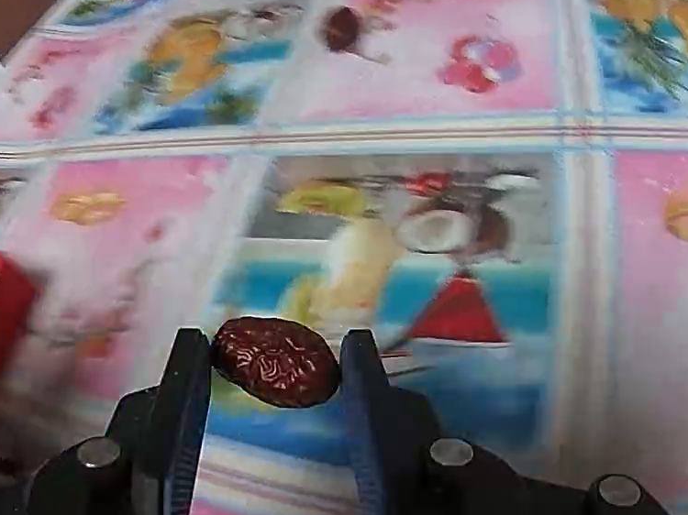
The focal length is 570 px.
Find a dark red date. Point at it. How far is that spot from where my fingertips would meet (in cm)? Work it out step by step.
Where the fingertips would meet: pixel (278, 354), depth ≈ 12.9 cm
Dark red date: pixel (278, 363), depth ≈ 11.0 cm
Forward = object depth - fingertip depth = 11.0 - 12.9 = -1.9 cm
Right of the fingertips ≈ 0.0 cm
Down from the fingertips ≈ -0.4 cm
Distance = √(forward² + right² + down²) = √((-1.9)² + 0.0² + (-0.4)²) = 1.9 cm
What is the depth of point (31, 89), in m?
0.421
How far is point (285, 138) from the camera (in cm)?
26.1
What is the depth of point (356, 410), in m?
0.093
